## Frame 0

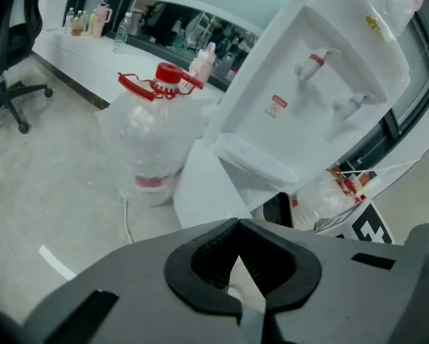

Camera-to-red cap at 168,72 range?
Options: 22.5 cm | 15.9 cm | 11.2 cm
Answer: 22.5 cm
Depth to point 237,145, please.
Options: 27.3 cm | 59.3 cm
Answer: 27.3 cm
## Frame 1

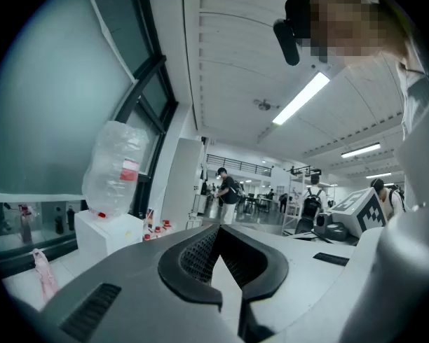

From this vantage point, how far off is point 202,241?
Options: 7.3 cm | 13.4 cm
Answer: 7.3 cm
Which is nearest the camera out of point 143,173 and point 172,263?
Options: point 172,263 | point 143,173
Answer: point 172,263
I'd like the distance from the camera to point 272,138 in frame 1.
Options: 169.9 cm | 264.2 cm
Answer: 264.2 cm
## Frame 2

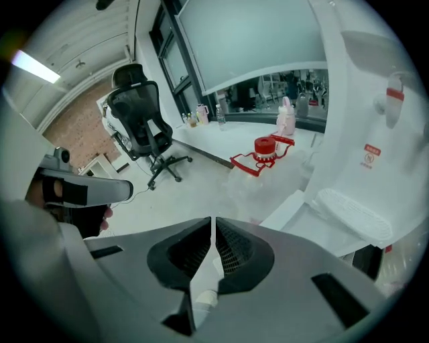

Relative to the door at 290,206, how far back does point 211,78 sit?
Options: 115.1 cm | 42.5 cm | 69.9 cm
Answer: 69.9 cm
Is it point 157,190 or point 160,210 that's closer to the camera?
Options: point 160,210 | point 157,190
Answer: point 160,210
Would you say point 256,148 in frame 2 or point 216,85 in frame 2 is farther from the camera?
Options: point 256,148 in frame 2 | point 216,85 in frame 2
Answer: point 216,85 in frame 2
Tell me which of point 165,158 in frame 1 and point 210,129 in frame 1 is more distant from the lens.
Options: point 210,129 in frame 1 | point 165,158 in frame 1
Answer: point 210,129 in frame 1
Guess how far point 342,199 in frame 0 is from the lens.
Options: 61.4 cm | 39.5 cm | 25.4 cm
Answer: 39.5 cm
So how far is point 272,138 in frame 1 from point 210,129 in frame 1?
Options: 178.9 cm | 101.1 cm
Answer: 178.9 cm
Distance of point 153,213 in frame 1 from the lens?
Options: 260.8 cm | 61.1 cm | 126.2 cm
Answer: 126.2 cm
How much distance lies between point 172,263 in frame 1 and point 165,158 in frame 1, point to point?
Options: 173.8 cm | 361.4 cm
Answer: 173.8 cm
